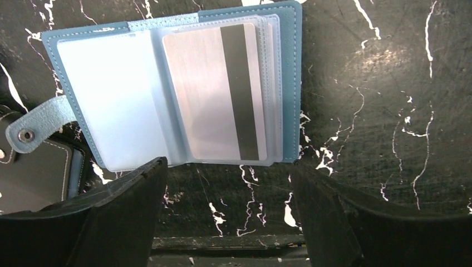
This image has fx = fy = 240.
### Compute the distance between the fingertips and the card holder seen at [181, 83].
Around 2.3 inches.

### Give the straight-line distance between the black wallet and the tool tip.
Around 6.6 inches.

